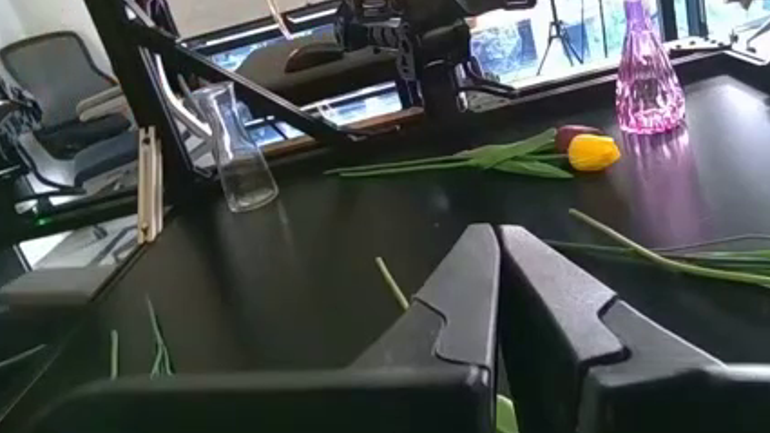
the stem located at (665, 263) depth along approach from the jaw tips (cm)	24.0
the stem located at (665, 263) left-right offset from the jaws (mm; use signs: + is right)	+131
